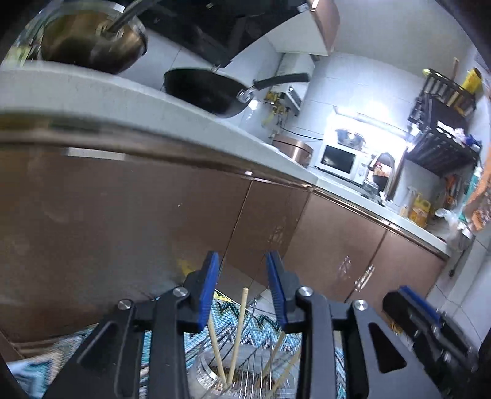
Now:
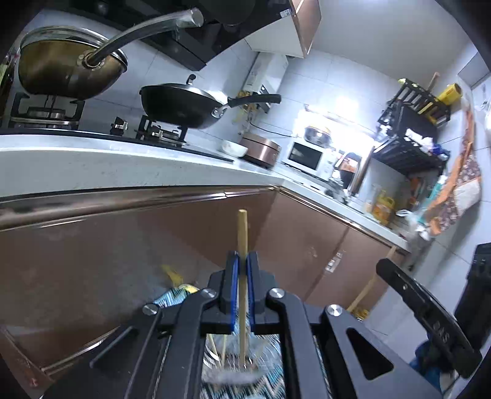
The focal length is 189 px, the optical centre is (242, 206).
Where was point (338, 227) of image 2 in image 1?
[376, 231]
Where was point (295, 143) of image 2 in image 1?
[327, 146]
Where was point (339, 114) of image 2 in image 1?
[369, 114]
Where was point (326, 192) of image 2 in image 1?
[361, 195]
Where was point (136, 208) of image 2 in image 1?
[136, 159]
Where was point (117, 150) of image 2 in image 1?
[120, 84]
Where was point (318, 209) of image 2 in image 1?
[354, 210]
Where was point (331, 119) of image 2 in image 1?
[362, 121]
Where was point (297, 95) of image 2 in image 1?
[325, 97]
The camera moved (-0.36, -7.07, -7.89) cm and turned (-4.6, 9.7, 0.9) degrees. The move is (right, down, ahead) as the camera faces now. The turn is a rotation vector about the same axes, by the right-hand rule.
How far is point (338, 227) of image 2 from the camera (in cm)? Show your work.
In image 1: (376, 231)
Lens distortion: too large to triangulate
Depth ≈ 93.3 cm
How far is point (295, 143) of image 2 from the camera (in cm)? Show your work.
In image 1: (327, 146)
Lens distortion: too large to triangulate
Depth ≈ 149.5 cm
